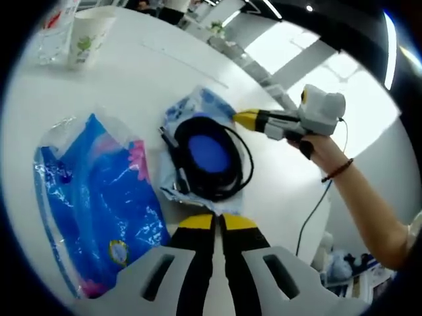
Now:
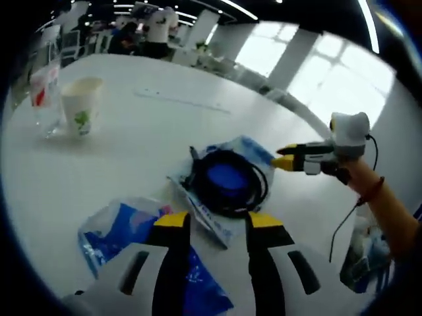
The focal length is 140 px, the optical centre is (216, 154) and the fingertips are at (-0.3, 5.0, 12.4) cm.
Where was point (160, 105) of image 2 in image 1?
[162, 59]
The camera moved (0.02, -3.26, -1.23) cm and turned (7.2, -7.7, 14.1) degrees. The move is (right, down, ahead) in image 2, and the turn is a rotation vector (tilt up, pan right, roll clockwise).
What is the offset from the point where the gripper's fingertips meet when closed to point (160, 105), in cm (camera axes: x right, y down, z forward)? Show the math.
Same point in image 1: (162, 59)
Lens distortion: too large to triangulate
Depth ≈ 29.1 cm
Right of the camera ≈ -12.9 cm
Down from the camera ≈ -11.5 cm
Offset = (right, down, depth) − fingertips = (-12.9, -11.5, 29.1) − (-0.3, 5.0, 12.4) = (-12.6, -16.5, 16.7) cm
Between the fingers? no
